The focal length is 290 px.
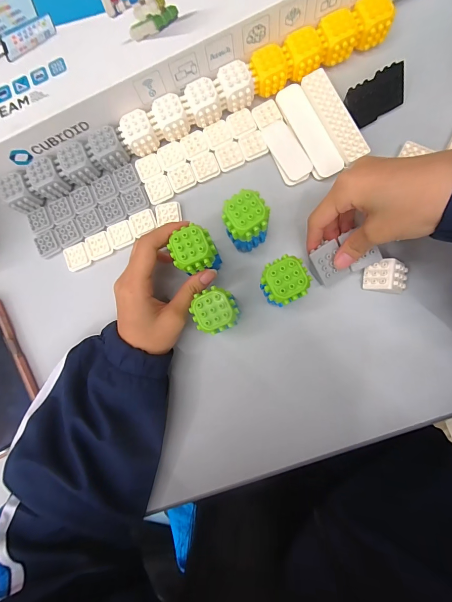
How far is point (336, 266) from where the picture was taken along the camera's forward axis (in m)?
0.28

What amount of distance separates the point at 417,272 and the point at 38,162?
1.341ft

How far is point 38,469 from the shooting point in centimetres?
25.0

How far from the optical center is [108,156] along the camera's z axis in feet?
1.00

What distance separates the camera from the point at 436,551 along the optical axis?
8.12 inches

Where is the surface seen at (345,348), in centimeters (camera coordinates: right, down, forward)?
(12.1, 4.8, 29.4)

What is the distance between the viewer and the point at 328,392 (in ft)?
0.97

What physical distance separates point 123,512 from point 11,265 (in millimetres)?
291

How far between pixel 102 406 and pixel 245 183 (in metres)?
0.27

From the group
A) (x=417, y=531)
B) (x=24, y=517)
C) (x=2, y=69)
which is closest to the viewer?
(x=417, y=531)

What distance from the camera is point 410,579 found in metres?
0.20

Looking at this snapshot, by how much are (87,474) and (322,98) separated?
42.1cm

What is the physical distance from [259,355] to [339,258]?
126 mm

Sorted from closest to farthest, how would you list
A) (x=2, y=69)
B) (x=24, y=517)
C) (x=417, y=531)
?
(x=417, y=531), (x=24, y=517), (x=2, y=69)

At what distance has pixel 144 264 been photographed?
0.798 feet

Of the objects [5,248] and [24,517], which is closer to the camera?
[24,517]

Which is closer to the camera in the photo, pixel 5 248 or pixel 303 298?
pixel 303 298

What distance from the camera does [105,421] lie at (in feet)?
0.84

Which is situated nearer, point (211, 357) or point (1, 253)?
point (211, 357)

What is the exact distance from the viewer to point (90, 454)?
0.826 feet

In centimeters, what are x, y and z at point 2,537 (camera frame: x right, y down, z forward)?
(-18.5, 19.6, 24.0)

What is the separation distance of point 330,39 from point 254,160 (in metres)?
0.13

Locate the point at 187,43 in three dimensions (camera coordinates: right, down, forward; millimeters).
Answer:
(-36, -241, 271)
